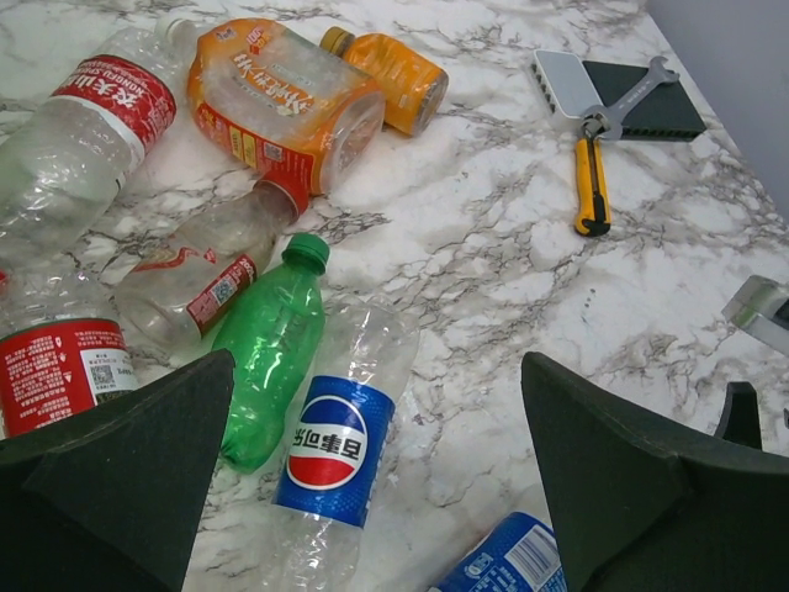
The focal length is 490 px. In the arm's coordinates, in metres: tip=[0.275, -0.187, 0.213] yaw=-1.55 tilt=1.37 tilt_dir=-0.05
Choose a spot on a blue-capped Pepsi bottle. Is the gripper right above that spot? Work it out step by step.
Blue-capped Pepsi bottle: at (367, 348)
Where the gripper would land: (304, 448)
Offset right in the picture ≈ 0.035 m
Offset up in the picture ≈ 0.065 m
Picture right, in the arm's axes = (cos(yaw), sin(yaw)) = (cos(-1.55), sin(-1.55)) = (0.021, -1.000)
Picture up, in the arm's axes = (-sin(yaw), cos(yaw)) = (1.000, 0.021)
Move = offset right × picture right + offset up × picture up = 0.035 × (0.021, -1.000) + 0.065 × (1.000, 0.021) = (0.066, -0.034) m
Target = tip + move = (0.275, -0.187) + (0.066, -0.034) = (0.341, -0.221) m
Distance to move = √(0.066² + (-0.034)²) = 0.074 m
Lined up (within 0.02 m)? 0.074 ≥ 0.02, so no
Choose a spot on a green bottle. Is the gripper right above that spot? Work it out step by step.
Green bottle: at (273, 329)
Where the gripper would land: (304, 448)
Offset right in the picture ≈ -0.026 m
Offset up in the picture ≈ 0.066 m
Picture right, in the arm's axes = (cos(yaw), sin(yaw)) = (cos(-1.55), sin(-1.55)) = (0.021, -1.000)
Picture up, in the arm's axes = (-sin(yaw), cos(yaw)) = (1.000, 0.021)
Move = offset right × picture right + offset up × picture up = -0.026 × (0.021, -1.000) + 0.066 × (1.000, 0.021) = (0.065, 0.027) m
Target = tip + move = (0.275, -0.187) + (0.065, 0.027) = (0.340, -0.160) m
Distance to move = √(0.065² + 0.027²) = 0.070 m
Lined up (within 0.02 m)? 0.070 ≥ 0.02, so no
